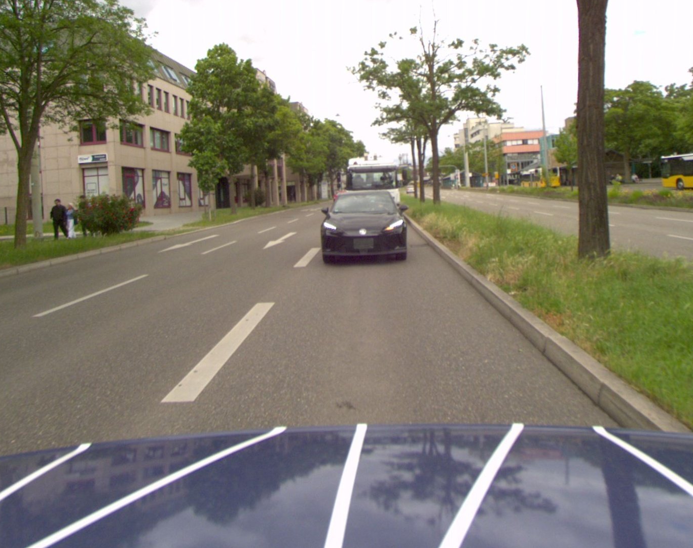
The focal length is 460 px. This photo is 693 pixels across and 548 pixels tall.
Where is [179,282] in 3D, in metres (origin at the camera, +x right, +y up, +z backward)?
(-3.23, -0.12, -9.21)

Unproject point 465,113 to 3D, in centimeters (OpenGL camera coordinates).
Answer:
(733, 984, -2704)

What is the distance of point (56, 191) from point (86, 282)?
26.7 metres

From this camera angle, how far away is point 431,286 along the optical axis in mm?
8233

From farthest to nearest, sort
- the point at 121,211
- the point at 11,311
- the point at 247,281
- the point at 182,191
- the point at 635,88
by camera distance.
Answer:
the point at 635,88
the point at 182,191
the point at 121,211
the point at 247,281
the point at 11,311

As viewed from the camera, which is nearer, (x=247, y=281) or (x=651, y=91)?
(x=247, y=281)

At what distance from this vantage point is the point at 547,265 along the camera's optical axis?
7286 millimetres

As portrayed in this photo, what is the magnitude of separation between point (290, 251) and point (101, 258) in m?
5.19

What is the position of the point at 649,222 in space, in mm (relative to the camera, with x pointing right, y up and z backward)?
(12171, 2086, -18079)

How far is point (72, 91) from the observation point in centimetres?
1218

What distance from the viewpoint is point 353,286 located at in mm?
8519

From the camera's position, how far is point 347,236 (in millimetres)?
9184

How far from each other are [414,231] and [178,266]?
893 cm

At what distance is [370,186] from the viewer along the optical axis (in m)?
19.9

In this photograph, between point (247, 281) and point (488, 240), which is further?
point (488, 240)

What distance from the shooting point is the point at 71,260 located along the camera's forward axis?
12.0 m

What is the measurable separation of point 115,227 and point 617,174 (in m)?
64.0

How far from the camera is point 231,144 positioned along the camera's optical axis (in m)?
29.5

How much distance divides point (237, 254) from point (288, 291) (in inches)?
216

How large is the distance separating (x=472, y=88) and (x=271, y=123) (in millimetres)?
13797

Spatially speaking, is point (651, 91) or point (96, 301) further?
point (651, 91)

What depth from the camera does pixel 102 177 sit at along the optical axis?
31.2 meters

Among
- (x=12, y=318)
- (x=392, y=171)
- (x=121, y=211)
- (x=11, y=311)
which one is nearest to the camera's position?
(x=12, y=318)
